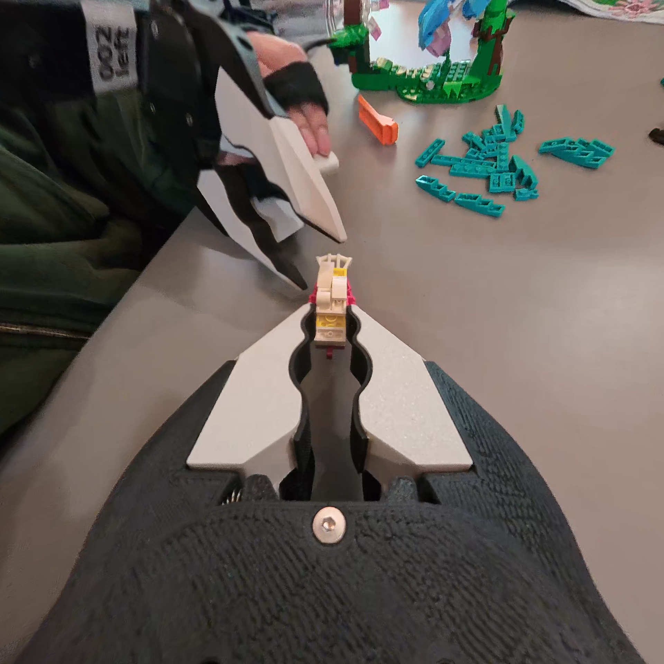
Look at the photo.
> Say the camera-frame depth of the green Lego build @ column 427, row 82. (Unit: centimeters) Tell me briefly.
Looks like 26.2 cm.
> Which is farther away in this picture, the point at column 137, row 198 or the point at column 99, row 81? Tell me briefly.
The point at column 137, row 198.
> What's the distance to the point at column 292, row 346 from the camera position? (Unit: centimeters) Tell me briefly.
About 10.2 cm from the camera.
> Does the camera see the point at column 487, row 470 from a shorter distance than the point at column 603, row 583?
yes
